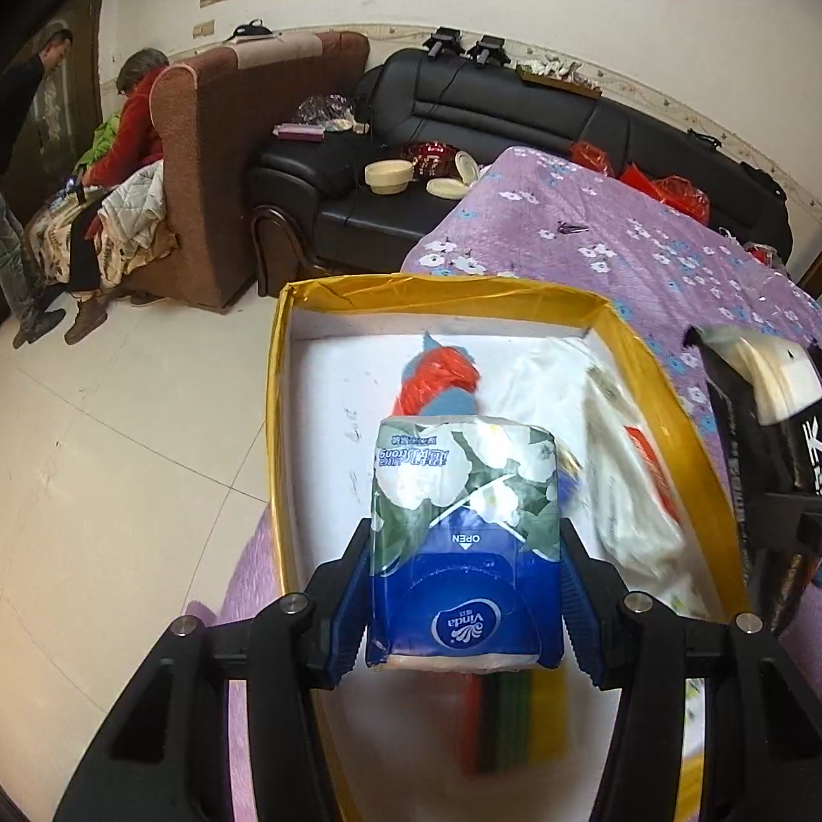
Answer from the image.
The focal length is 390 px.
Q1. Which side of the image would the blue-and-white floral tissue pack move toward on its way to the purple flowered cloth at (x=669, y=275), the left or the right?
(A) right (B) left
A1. (A)

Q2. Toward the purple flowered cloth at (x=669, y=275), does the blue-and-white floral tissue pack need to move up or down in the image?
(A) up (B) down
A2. (A)

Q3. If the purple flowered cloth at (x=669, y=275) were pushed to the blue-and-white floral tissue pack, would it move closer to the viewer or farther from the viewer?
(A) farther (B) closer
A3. (B)

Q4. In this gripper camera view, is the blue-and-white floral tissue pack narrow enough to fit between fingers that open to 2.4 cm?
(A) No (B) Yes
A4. (A)

